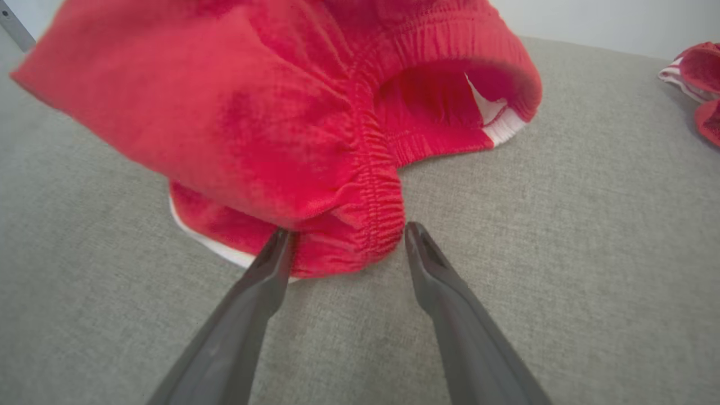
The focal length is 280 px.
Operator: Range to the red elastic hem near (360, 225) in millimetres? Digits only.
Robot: 100
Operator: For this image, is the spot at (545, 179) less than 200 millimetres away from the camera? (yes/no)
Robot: yes
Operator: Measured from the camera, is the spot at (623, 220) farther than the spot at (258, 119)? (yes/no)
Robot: yes
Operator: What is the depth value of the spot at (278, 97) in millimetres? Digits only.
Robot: 83
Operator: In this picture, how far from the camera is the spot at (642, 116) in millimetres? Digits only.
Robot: 169
